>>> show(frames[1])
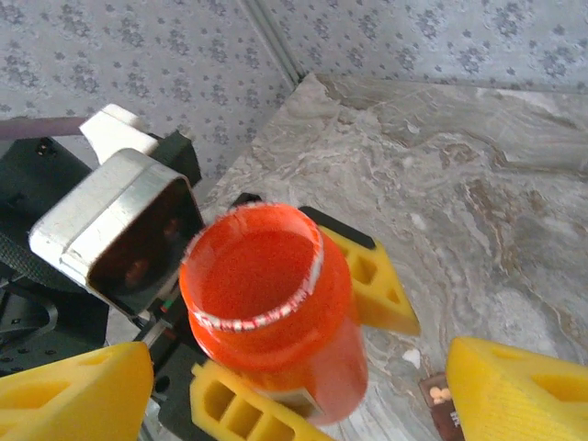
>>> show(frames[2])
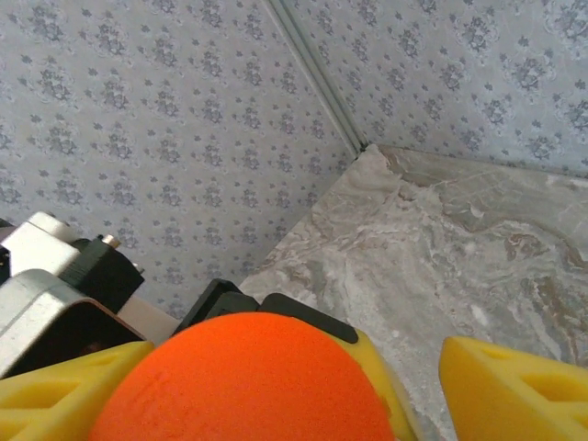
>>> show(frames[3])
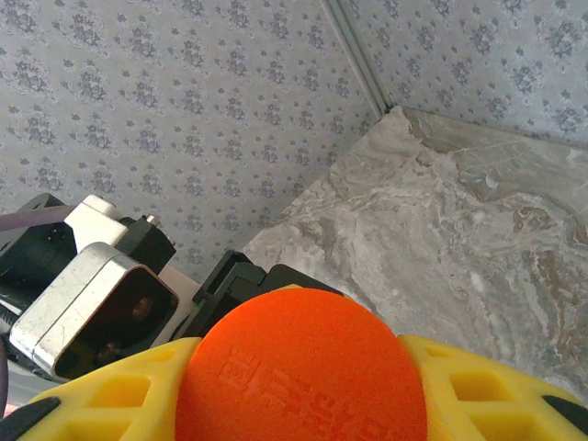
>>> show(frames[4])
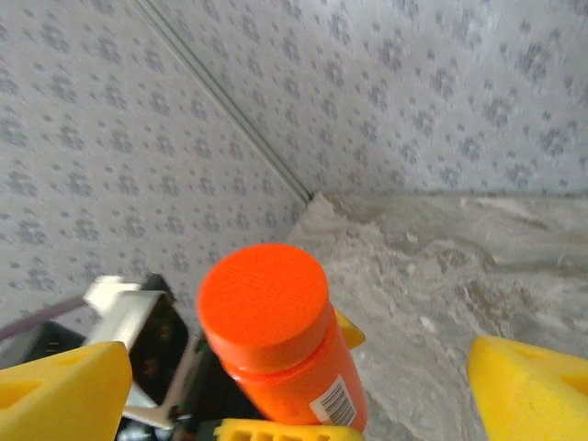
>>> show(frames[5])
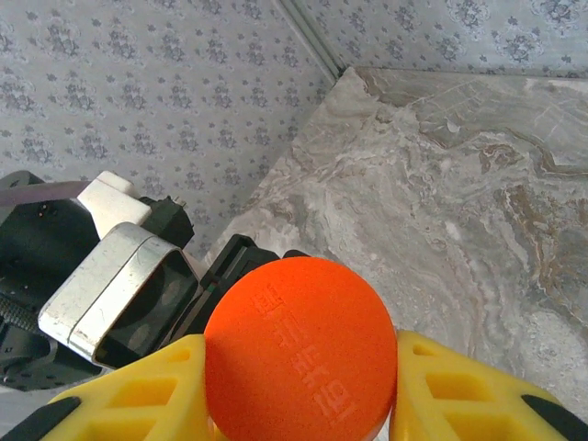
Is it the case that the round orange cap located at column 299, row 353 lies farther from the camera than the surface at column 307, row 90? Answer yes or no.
no
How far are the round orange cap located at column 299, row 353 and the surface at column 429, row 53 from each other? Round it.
Around 68cm, point to point.
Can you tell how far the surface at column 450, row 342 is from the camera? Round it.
It's 40cm away.
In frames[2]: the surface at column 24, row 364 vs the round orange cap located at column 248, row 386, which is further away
The surface at column 24, row 364, I'd say.
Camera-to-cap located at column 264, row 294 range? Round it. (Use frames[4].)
It's roughly 13cm from the lens.
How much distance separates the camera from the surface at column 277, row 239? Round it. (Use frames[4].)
Looks like 98cm.
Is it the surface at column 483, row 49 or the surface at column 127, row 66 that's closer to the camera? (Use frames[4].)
the surface at column 483, row 49
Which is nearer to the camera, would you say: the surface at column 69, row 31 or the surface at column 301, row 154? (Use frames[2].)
Pretty sure it's the surface at column 69, row 31.
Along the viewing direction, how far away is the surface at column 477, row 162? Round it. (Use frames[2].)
Its depth is about 64cm.
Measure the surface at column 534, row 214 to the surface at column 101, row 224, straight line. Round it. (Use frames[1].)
Roughly 46cm.
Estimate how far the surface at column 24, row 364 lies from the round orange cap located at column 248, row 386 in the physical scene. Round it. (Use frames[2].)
Best guess: 6cm.
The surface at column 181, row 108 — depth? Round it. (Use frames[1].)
Estimated at 73cm.
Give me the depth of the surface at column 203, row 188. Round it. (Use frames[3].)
It's 78cm away.
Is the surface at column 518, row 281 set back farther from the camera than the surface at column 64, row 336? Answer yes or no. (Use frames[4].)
yes
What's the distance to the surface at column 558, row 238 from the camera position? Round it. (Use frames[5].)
About 39cm.
